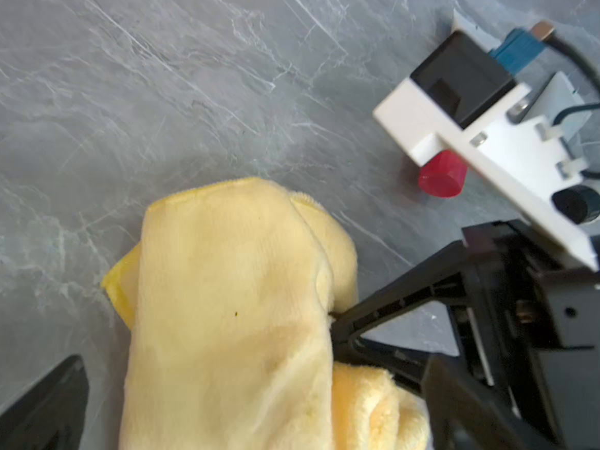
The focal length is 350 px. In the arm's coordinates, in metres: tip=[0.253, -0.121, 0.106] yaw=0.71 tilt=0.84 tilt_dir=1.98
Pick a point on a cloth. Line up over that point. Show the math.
Cloth: at (230, 330)
Going straight down, the gripper lands at: (221, 349)
Offset right in the image ≈ 0.004 m
Offset up in the image ≈ 0.007 m
Image right, in the arm's axes = (cos(yaw), sin(yaw)) = (cos(0.71), sin(0.71)) = (0.758, 0.652)
Image up, in the arm's axes = (-sin(yaw), cos(yaw)) = (-0.652, 0.758)
Move = offset right × image right + offset up × image up = 0.004 × (0.758, 0.652) + 0.007 × (-0.652, 0.758) = (-0.002, 0.008) m
Goal = tip + move = (0.253, -0.121) + (-0.002, 0.008) = (0.251, -0.113) m
Length of the move = √((-0.002)² + 0.008²) = 0.008 m
Lined up already (within 0.02 m)? 0.008 < 0.02, so yes
